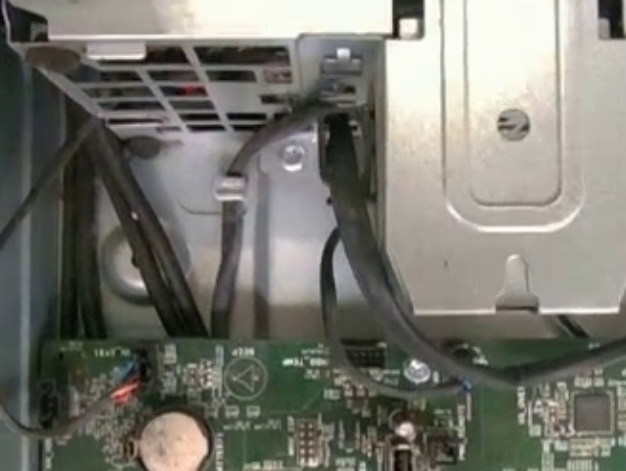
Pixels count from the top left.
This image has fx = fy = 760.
Has the surface at (x=66, y=46) got more than 0.32 meters of space between it and the camera? True or false?
Answer: False.
Tell me the distance from the viewpoint to the surface at (x=372, y=52).
Answer: Depth: 0.153 meters.
When you look at this photo, can you tell me which of the two, the surface at (x=364, y=366) or the surface at (x=437, y=134), is positioned farther away from the camera that took it?
Answer: Probably the surface at (x=364, y=366).
Need the farther of the surface at (x=414, y=104) and the surface at (x=307, y=295) from the camera.
Answer: It would be the surface at (x=307, y=295).
